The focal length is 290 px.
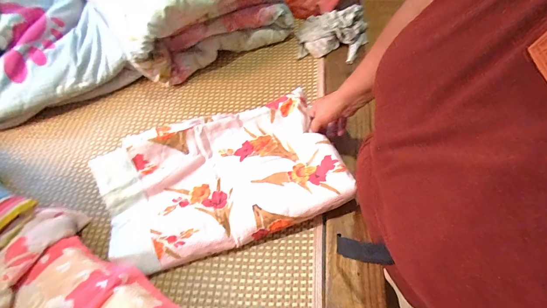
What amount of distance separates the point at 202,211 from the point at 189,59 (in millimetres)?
428

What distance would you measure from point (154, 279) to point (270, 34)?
26.27 inches

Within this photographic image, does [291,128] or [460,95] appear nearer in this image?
[460,95]

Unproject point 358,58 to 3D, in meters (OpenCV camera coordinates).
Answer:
(0.230, -0.255, 0.790)

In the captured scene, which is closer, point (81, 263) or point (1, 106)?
point (81, 263)

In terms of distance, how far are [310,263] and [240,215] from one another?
0.163 meters

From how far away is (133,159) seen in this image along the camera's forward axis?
1.958 feet

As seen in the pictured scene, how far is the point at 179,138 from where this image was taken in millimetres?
623

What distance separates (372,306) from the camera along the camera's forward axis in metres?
0.507

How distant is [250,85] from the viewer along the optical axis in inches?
31.35

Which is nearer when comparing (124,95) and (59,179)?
(59,179)

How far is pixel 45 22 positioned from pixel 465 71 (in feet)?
3.093

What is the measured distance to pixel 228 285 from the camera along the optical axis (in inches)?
21.72

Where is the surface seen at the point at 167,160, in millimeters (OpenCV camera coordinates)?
(-221, 13, 615)

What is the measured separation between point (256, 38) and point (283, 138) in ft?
1.085

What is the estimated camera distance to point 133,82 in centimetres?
79.5

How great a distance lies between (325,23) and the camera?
2.591 ft

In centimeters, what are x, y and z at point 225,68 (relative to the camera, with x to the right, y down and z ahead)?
(-13.2, -23.5, 81.2)

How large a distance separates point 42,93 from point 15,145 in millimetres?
145

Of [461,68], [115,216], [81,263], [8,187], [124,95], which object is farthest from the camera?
[124,95]

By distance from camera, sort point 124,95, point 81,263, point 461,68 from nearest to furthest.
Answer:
point 461,68 < point 81,263 < point 124,95

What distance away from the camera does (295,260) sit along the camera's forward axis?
0.568 m

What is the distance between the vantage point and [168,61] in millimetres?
752
